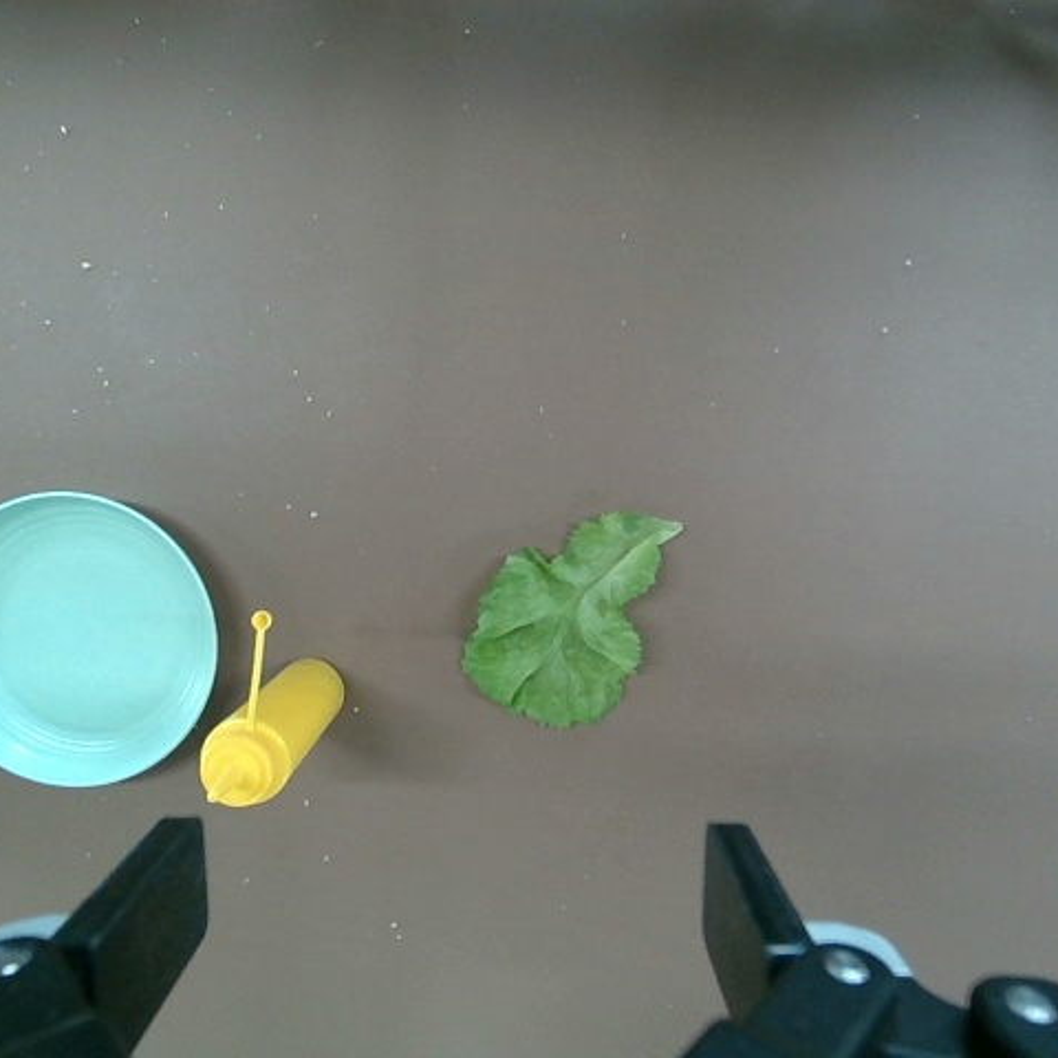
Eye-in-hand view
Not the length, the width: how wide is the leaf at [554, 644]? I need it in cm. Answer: 10.3 centimeters
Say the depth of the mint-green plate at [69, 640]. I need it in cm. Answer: 58.0 centimeters
